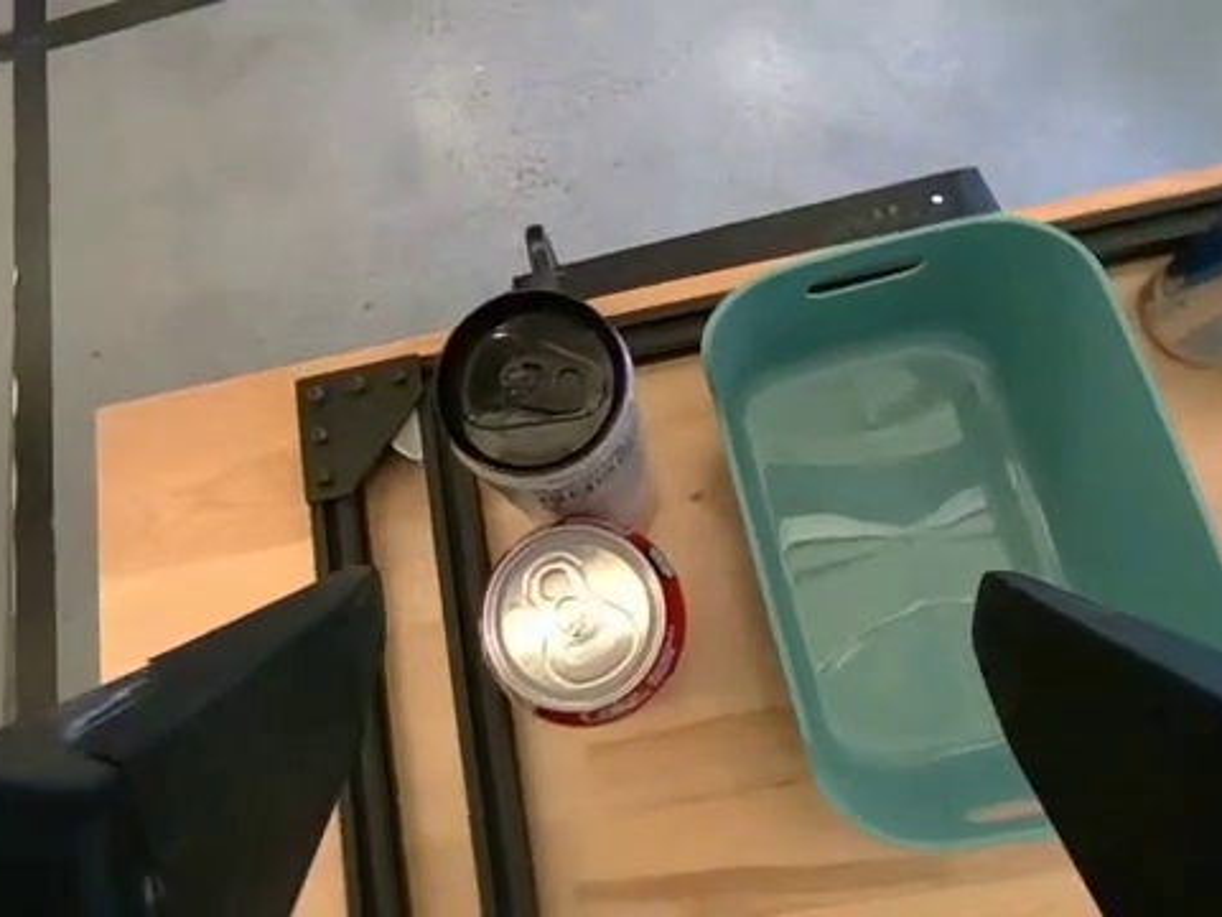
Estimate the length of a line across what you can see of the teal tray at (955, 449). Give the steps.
Physical span ≈ 15.5 cm
Opposite edges: (765, 594), (1184, 468)
Apparent span = sqrt((1184 - 765)^2 + (594 - 468)^2) = 438 px
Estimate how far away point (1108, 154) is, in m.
1.25
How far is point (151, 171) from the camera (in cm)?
149.6
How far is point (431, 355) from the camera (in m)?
0.39
